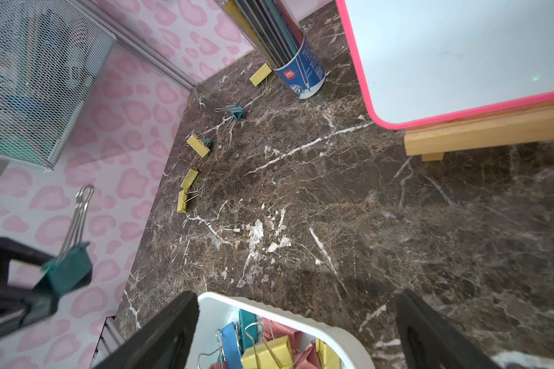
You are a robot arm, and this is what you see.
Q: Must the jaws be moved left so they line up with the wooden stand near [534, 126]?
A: no
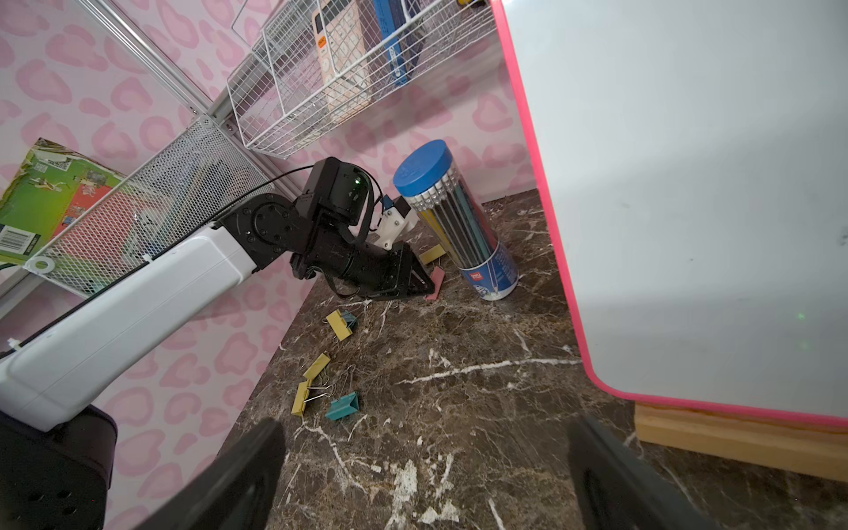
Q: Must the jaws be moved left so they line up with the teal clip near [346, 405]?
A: yes
